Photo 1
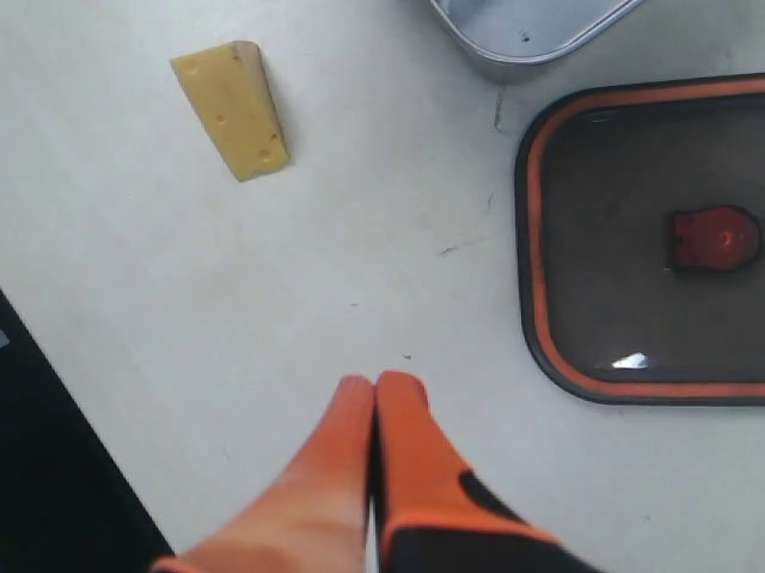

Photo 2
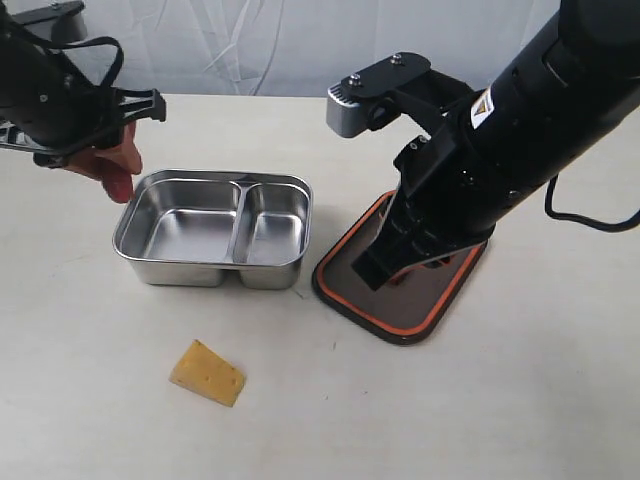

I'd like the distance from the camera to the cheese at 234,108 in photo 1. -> 0.301 m
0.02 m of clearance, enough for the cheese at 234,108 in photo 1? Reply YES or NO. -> NO
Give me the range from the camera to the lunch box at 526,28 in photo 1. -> 0.306 m
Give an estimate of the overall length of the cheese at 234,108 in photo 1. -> 0.069 m
